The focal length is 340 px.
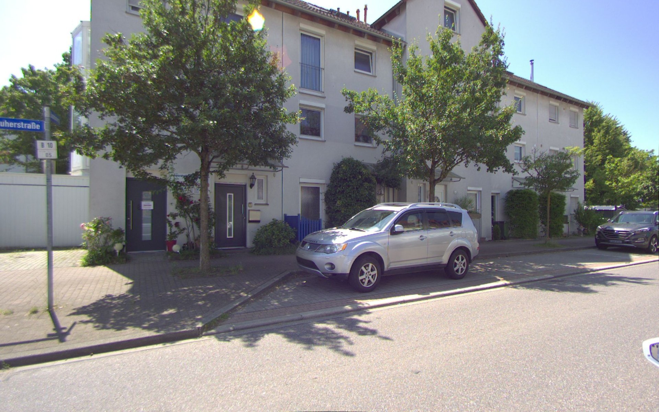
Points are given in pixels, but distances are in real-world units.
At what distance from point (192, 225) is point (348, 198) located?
511 centimetres

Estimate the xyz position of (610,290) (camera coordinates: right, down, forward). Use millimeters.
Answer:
(5553, 1578, 6736)

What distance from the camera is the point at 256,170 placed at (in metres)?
11.5

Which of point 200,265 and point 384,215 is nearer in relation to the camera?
point 200,265

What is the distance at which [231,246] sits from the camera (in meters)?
10.9

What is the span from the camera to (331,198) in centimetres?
1233

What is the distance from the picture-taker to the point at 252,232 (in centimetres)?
1142

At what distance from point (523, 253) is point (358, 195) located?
6.17 m

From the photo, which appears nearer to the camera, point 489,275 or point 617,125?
point 489,275

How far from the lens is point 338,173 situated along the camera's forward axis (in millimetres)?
11966

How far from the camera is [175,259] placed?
8.63 meters

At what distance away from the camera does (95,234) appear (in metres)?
9.22

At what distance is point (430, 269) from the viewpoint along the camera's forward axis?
8726 mm

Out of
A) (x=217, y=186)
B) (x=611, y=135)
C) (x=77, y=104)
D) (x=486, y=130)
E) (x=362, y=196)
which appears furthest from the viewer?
(x=611, y=135)

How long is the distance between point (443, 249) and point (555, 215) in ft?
48.3

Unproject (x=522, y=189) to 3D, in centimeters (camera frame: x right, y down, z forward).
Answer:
(972, -92, 1723)

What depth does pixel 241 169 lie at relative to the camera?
11239 mm

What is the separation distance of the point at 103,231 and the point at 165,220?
148 centimetres

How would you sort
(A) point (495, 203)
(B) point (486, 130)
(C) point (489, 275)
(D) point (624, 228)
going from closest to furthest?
(C) point (489, 275), (B) point (486, 130), (D) point (624, 228), (A) point (495, 203)

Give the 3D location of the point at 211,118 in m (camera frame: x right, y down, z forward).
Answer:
(-2.09, -1.50, 5.87)

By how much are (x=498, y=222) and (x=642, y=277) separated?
926 centimetres

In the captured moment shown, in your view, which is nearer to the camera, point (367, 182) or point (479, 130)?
point (479, 130)

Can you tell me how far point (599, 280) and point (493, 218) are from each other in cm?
1101
